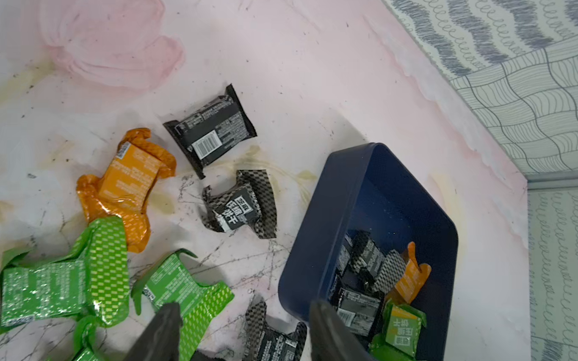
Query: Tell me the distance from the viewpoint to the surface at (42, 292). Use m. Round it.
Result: 0.16 m
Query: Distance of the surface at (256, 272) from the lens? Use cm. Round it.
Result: 28 cm
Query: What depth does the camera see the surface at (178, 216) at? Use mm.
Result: 232 mm
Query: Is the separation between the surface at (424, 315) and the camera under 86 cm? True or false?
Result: true
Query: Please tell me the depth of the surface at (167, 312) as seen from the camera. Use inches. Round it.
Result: 3 in
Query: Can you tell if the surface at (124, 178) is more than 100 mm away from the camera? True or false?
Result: true
